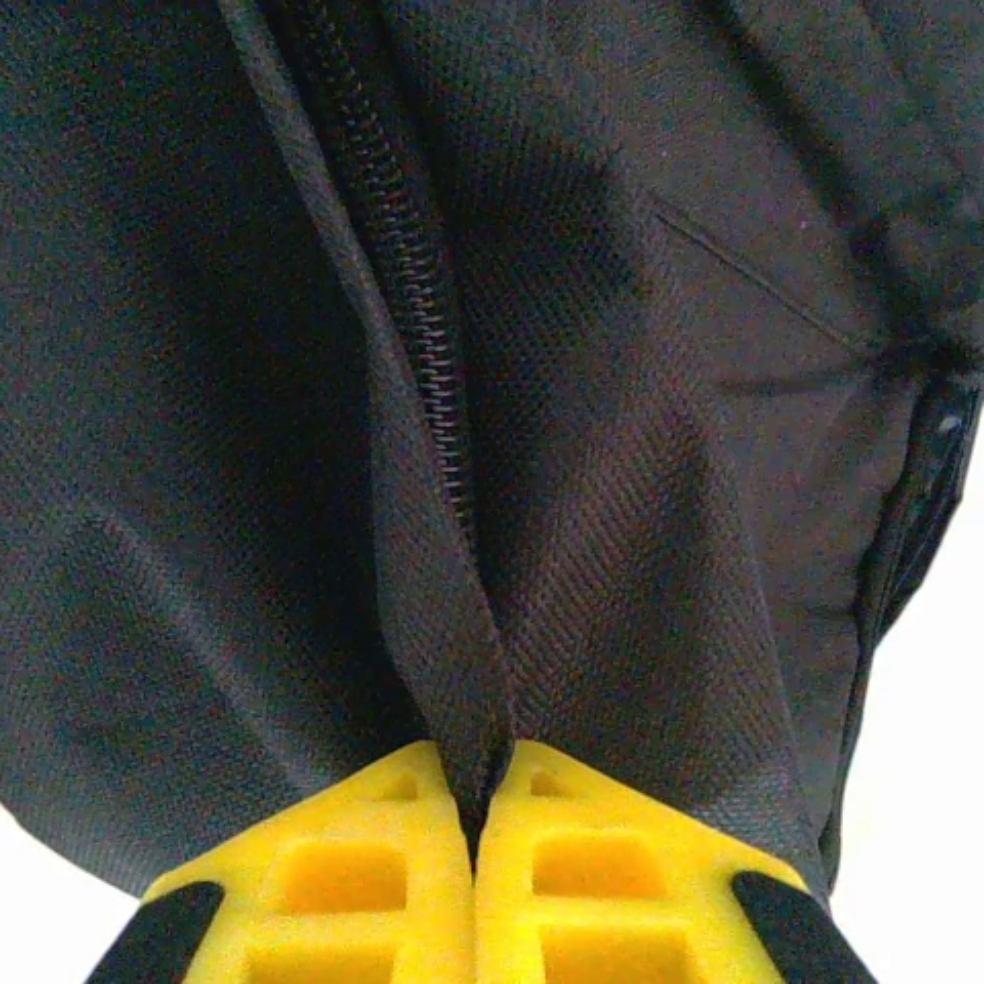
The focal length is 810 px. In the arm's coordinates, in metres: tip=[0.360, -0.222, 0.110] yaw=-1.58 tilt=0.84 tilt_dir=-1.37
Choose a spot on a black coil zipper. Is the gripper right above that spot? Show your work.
Black coil zipper: at (423, 349)
Where the gripper would land: (293, 685)
Error right in the image ≈ 0.011 m
Error up in the image ≈ 0.048 m
Image right, in the arm's axes = (cos(yaw), sin(yaw)) = (cos(-1.58), sin(-1.58)) = (-0.009, -1.000)
Image up, in the arm's axes = (-sin(yaw), cos(yaw)) = (1.000, -0.009)
Move = error right * image right + error up * image up = 0.011 * (-0.009, -1.000) + 0.048 * (1.000, -0.009) = (0.048, -0.011) m
Goal = tip + move = (0.360, -0.222) + (0.048, -0.011) = (0.408, -0.233) m
Distance to move = sqrt(0.048^2 + (-0.011)^2) = 0.049 m
Lined up (within 0.02 m)? 0.049 >= 0.02, so no
